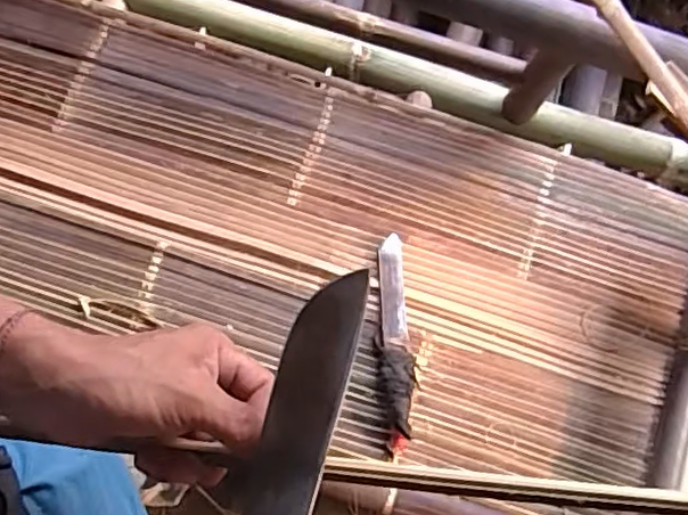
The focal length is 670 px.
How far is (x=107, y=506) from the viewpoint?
461mm

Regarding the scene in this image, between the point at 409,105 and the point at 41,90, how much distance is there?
0.586m

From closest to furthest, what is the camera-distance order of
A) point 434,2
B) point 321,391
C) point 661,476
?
point 321,391
point 434,2
point 661,476

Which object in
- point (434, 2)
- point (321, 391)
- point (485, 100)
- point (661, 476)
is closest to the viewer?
point (321, 391)

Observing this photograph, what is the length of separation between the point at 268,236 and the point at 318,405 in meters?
0.706

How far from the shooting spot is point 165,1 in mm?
1102

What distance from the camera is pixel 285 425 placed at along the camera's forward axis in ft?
1.081

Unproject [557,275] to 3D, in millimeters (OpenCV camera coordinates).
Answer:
(328, 27, 1036)

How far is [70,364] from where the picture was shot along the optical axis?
1.041 feet

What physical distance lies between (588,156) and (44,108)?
870mm

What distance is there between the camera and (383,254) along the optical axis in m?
1.017

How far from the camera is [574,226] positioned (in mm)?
1053

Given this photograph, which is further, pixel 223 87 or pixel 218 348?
pixel 223 87

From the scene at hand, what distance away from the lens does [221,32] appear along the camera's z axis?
109.8 cm

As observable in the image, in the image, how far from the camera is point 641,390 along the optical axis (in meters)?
1.006

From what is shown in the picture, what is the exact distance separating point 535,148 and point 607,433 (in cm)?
44.9

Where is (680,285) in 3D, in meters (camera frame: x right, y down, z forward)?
(0.517, 0.043, 1.036)

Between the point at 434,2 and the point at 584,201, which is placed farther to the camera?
the point at 584,201

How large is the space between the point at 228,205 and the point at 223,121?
0.139 m

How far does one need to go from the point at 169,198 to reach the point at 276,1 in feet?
1.114

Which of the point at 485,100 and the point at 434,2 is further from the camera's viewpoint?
the point at 485,100

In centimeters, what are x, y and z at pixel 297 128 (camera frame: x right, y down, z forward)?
(-7.3, -20.3, 106.1)

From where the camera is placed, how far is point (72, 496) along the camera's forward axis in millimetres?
419
